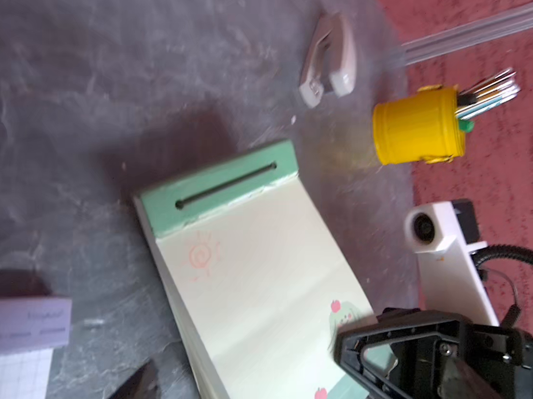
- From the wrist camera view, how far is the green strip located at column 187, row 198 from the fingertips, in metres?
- Approximately 0.093 m.
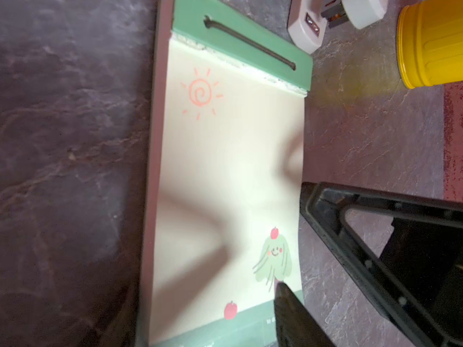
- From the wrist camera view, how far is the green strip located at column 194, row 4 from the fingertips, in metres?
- Approximately 0.107 m.
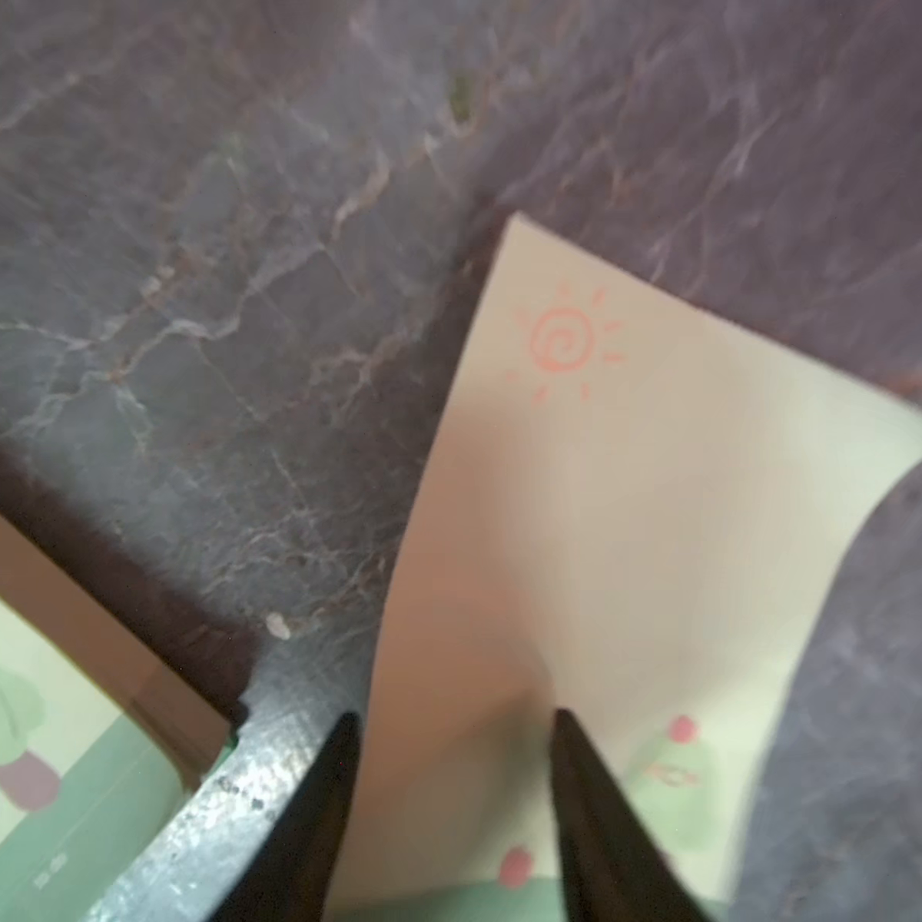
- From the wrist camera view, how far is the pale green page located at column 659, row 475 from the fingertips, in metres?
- Approximately 0.062 m.
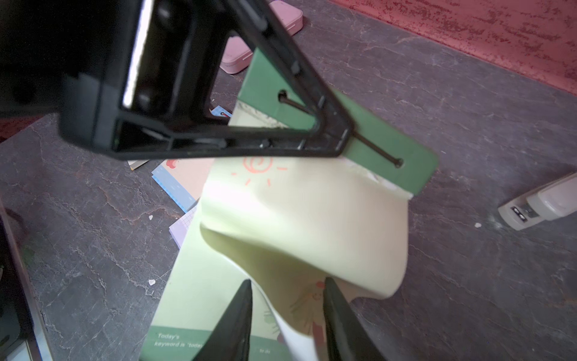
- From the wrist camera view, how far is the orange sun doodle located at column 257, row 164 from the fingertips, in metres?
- Approximately 0.057 m.
